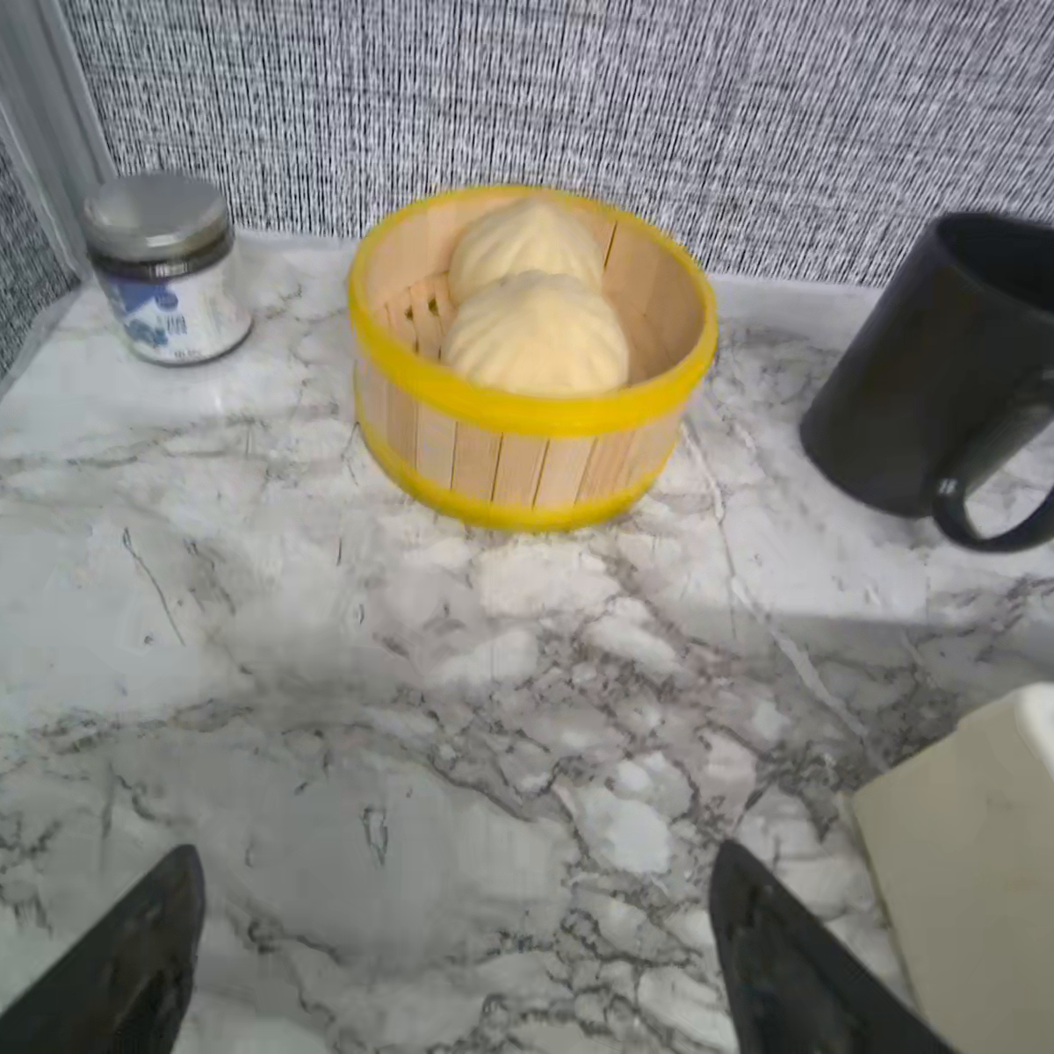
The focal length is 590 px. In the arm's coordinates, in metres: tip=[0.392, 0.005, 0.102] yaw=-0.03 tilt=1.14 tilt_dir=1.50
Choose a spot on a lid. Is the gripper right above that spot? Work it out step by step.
Lid: pixel (156, 213)
Spot straight below the gripper: (420, 945)
Offset right in the picture ≈ -0.126 m
Offset up in the picture ≈ 0.255 m
Picture right, in the arm's axes = (cos(yaw), sin(yaw)) = (cos(-0.03), sin(-0.03)) = (1.000, -0.030)
Picture up, in the arm's axes = (-sin(yaw), cos(yaw)) = (0.030, 1.000)
Move = offset right × picture right + offset up × picture up = -0.126 × (1.000, -0.030) + 0.255 × (0.030, 1.000) = (-0.118, 0.259) m
Goal = tip + move = (0.392, 0.005) + (-0.118, 0.259) = (0.274, 0.264) m
Distance to move = √((-0.118)² + 0.259²) = 0.285 m
Lined up (within 0.02 m)? 0.285 ≥ 0.02, so no
